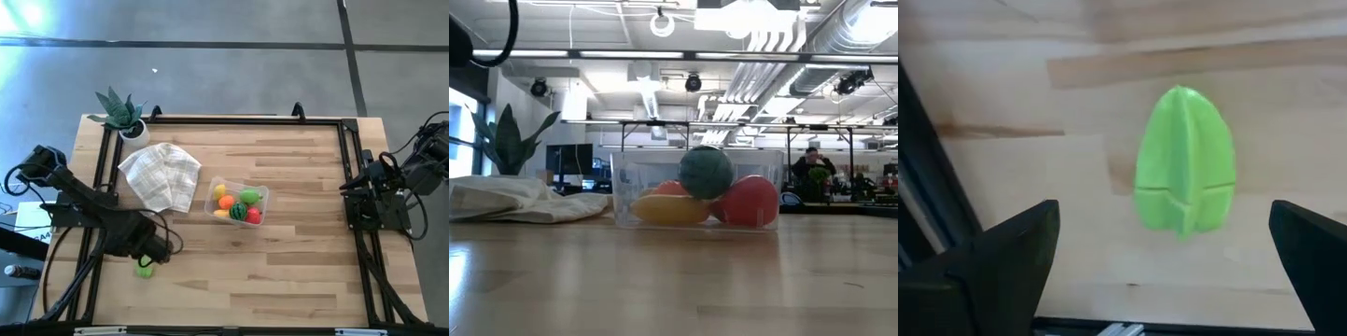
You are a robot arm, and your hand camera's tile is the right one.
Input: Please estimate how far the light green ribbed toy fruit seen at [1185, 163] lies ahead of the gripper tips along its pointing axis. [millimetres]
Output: 41
